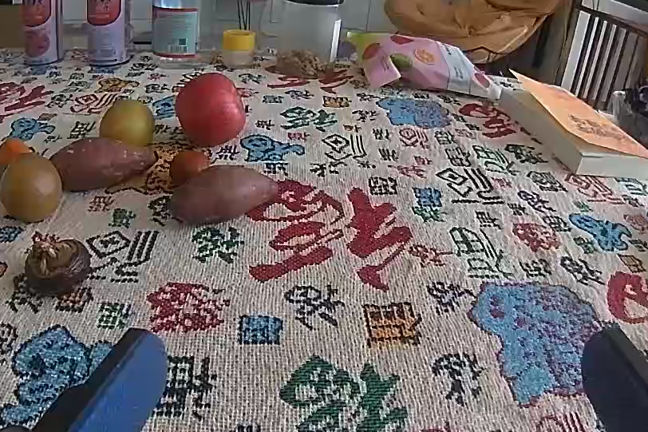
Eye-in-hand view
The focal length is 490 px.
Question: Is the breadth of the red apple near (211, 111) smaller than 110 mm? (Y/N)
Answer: Y

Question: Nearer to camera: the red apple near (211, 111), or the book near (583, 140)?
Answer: the red apple

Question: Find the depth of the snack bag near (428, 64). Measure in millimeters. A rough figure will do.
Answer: 641 mm

